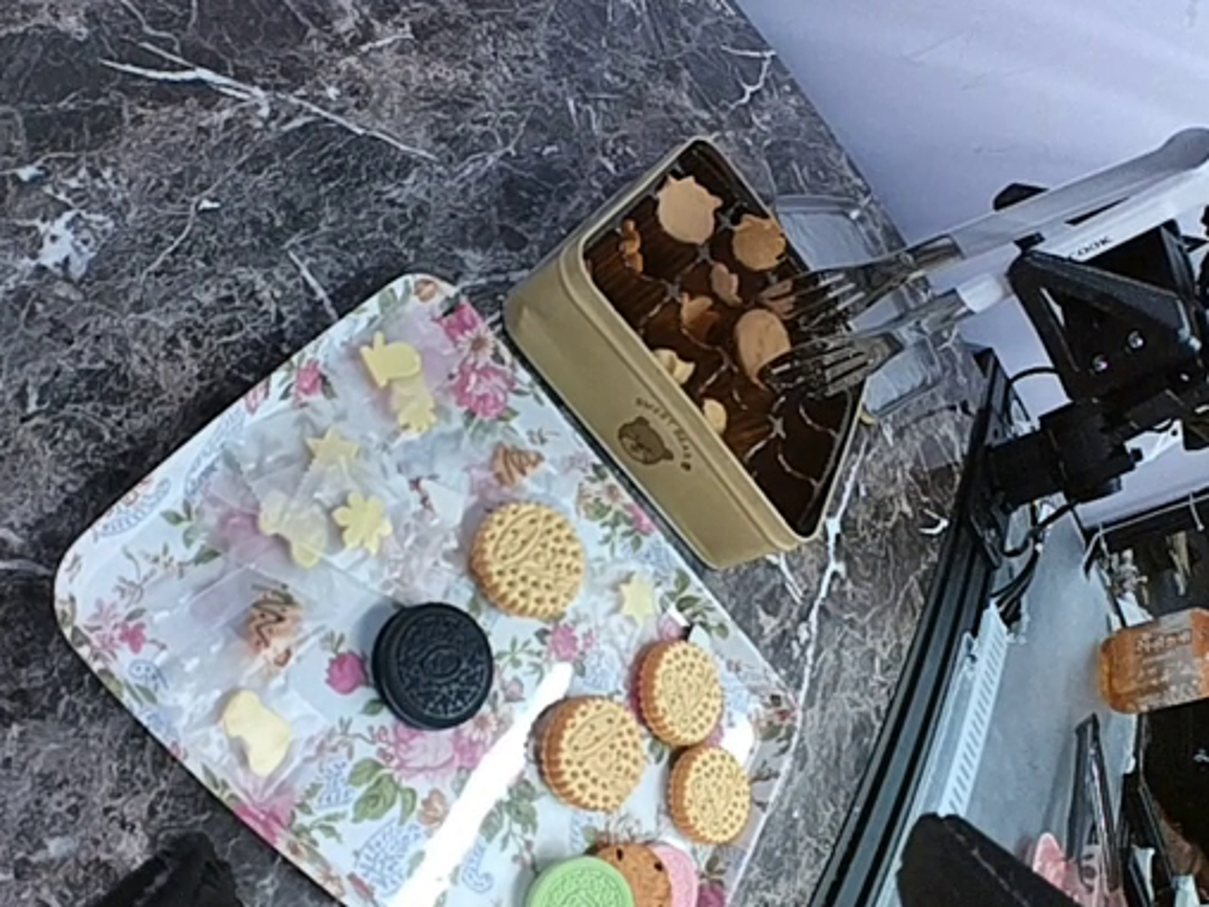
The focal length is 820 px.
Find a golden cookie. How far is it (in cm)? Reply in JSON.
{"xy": [524, 558], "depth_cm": 31.8}
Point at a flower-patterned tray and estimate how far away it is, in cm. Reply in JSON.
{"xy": [424, 827], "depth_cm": 26.9}
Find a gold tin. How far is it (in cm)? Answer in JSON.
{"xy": [567, 327], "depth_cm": 35.7}
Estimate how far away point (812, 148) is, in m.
0.700
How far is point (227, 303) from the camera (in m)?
0.293
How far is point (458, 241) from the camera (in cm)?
37.9
